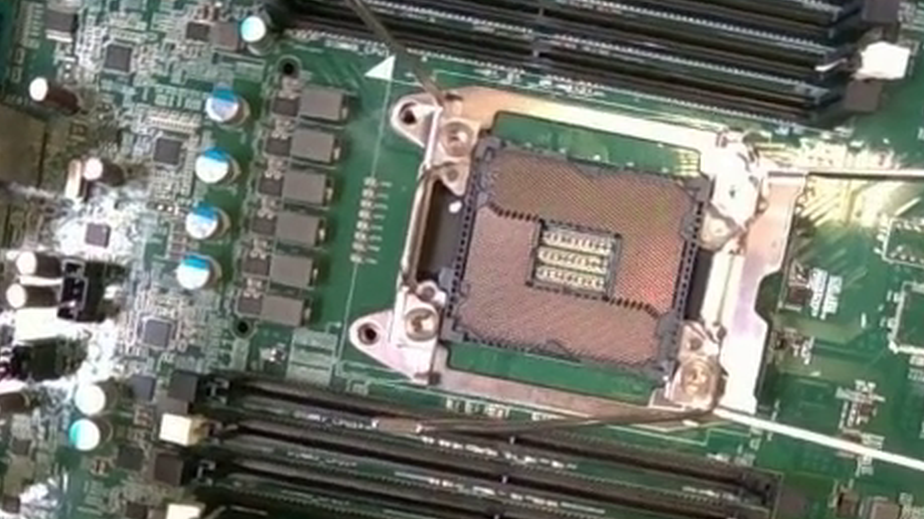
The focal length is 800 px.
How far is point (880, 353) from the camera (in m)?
0.201
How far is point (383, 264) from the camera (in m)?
0.202
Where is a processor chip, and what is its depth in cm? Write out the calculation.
Location: (574, 270)
Edge pixels: (465, 238), (693, 278)
Apparent size = sqrt((693 - 465)^2 + (278 - 238)^2) = 231 px
Actual size ≈ 5.8 cm
Depth = focal length * actual size / apparent size = 800 * 5.8 / 231 = 20.1 cm
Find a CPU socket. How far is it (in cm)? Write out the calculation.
Location: (538, 252)
Edge pixels: (409, 228), (755, 294)
Apparent size = sqrt((755 - 409)^2 + (294 - 228)^2) = 352 px
Actual size ≈ 8.6 cm
Depth = focal length * actual size / apparent size = 800 * 8.6 / 352 = 19.5 cm
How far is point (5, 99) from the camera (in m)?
0.200
